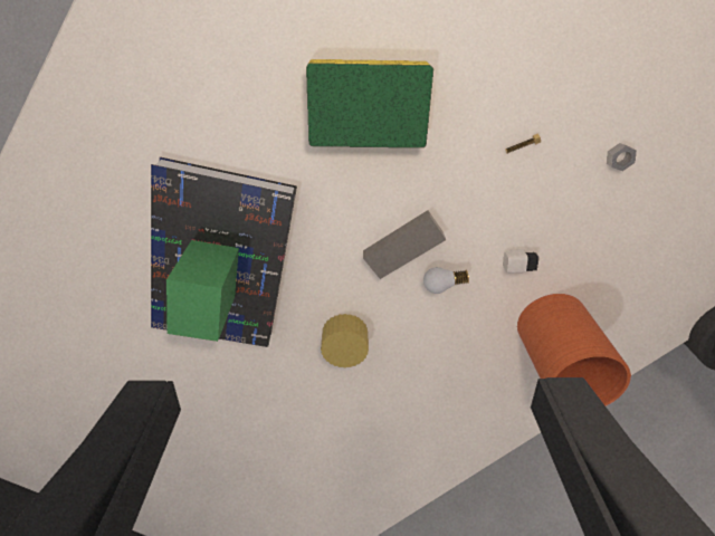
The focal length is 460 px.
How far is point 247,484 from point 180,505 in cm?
11.3

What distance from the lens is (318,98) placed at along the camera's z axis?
1.137 ft

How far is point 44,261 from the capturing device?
0.450 metres

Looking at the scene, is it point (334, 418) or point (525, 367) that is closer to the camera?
point (525, 367)

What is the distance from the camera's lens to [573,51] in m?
0.359

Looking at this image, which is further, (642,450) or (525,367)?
(642,450)

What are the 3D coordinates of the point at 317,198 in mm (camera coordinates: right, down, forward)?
(-36, -63, 419)

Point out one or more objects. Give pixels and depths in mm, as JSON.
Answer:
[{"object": "cap", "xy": [344, 341], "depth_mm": 469}, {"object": "block", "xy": [201, 290], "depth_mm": 366}, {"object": "book", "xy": [227, 222], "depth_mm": 409}, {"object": "sponge", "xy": [369, 103], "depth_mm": 349}, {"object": "bolt", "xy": [525, 143], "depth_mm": 390}, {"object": "bulb", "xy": [444, 279], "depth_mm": 439}]

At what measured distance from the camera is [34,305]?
1.566ft

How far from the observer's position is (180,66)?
1.185 feet

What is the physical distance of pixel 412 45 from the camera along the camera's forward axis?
35.5cm

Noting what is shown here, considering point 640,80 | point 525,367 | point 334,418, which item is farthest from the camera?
point 334,418

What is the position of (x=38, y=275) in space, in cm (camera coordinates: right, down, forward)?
(-31.8, 0.7, 45.8)

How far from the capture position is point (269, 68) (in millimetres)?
363

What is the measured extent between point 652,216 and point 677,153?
59mm

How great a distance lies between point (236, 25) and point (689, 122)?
376mm

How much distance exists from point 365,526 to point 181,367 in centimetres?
38.4

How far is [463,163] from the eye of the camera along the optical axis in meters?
0.404
